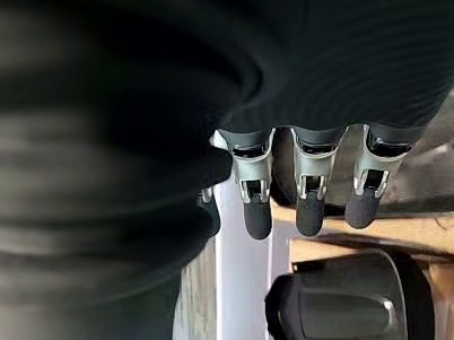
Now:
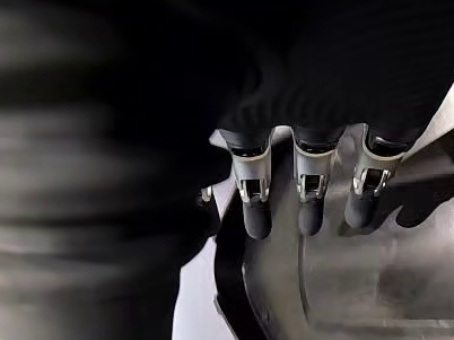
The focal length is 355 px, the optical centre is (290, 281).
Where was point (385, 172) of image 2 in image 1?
on the gripper
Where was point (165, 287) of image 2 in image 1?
on the gripper
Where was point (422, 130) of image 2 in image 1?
on the gripper
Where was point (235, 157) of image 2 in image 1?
on the gripper
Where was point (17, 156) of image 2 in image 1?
on the gripper
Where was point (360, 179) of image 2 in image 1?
on the gripper
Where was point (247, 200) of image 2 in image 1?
on the gripper
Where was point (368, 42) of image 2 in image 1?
on the gripper
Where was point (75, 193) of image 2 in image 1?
on the gripper
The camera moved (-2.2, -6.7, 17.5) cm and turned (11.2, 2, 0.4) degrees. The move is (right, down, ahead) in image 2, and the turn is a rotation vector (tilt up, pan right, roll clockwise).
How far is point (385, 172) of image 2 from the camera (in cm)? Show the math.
Match in image 1: it moves with the camera, so can't triangulate
Depth by eye ≈ 13.4 cm
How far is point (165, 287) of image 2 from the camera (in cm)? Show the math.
Match in image 1: it moves with the camera, so can't triangulate
Depth by eye ≈ 6.4 cm
